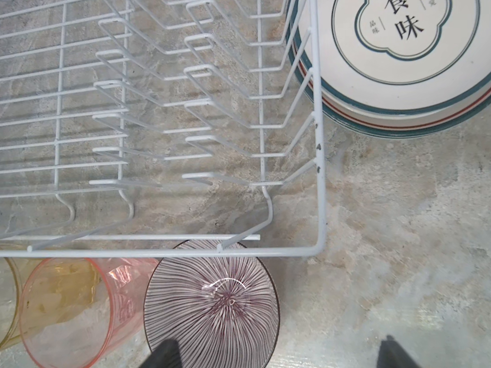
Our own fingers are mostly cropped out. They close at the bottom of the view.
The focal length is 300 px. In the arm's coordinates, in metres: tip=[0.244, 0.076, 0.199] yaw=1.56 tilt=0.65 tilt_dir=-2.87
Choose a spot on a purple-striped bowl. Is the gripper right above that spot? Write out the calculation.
Purple-striped bowl: pixel (215, 311)
Spot straight below the gripper: (318, 275)
Offset right in the image ≈ -0.097 m
Offset up in the image ≈ -0.031 m
Image right, in the arm's axes = (cos(yaw), sin(yaw)) = (cos(1.56), sin(1.56)) = (0.011, 1.000)
Image up, in the arm's axes = (-sin(yaw), cos(yaw)) = (-1.000, 0.011)
Move = offset right × image right + offset up × image up = -0.097 × (0.011, 1.000) + (-0.031) × (-1.000, 0.011) = (0.030, -0.097) m
Target = tip + move = (0.244, 0.076) + (0.030, -0.097) = (0.274, -0.021) m
Distance to move = √(0.030² + (-0.097)²) = 0.102 m
Lined up (within 0.02 m)? 0.102 ≥ 0.02, so no
